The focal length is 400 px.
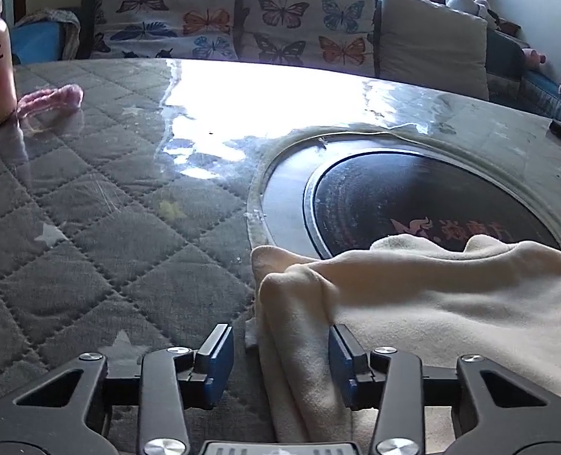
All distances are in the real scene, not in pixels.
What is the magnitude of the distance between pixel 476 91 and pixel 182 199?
75.75 inches

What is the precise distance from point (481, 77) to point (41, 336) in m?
2.10

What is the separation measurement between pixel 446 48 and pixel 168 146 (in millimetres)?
1820

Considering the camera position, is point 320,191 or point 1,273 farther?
point 320,191

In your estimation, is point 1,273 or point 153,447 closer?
point 153,447

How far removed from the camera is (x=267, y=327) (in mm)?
172

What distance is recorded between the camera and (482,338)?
166mm

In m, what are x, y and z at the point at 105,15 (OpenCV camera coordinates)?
(-0.736, -0.898, 1.403)

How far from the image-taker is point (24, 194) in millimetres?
238

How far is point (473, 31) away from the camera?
1683 mm

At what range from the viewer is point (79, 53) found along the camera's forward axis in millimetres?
1367

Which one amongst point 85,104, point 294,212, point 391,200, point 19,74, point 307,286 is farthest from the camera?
point 19,74

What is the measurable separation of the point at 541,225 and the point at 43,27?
159.1cm

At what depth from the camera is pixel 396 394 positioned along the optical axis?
0.257ft

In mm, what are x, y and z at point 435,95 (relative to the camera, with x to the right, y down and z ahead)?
(233, -199, 549)

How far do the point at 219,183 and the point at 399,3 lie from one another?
1.77 m

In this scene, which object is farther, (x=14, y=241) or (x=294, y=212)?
(x=294, y=212)

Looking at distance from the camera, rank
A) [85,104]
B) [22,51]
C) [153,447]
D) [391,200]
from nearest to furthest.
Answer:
[153,447], [391,200], [85,104], [22,51]

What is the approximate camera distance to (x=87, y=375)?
8.0 centimetres

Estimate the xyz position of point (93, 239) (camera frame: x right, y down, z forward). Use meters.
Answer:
(-0.110, 0.007, 0.217)

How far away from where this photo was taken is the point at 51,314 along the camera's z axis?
0.17 meters

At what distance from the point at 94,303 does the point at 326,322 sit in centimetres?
11.4

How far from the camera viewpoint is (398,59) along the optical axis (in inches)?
66.83
